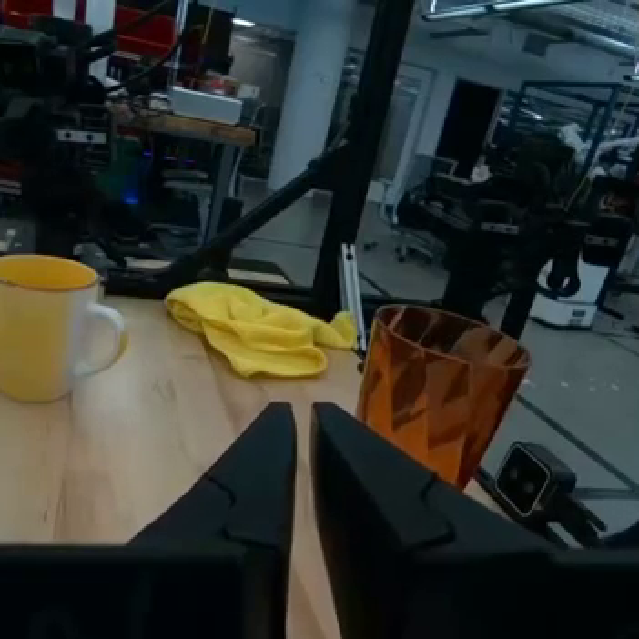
**Which way must you shift to be aligned with the mug at column 42, row 308: left or right?**
Left

**Check whether the pale handle at column 102, row 312 lies right of the TCP.**
No

